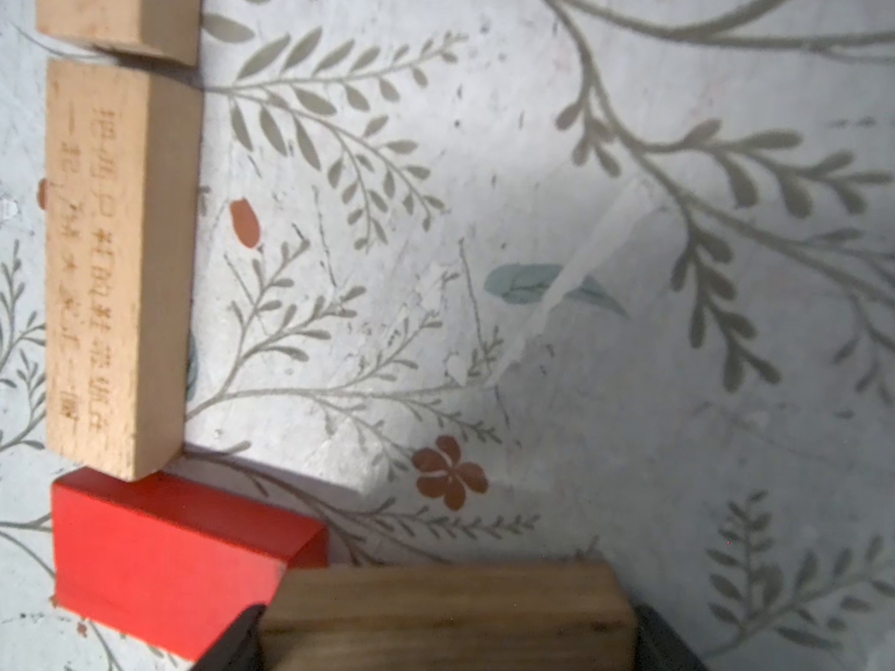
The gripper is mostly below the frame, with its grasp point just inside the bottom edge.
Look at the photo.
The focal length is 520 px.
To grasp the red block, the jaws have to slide left.
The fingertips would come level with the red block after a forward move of 0.5 inches.
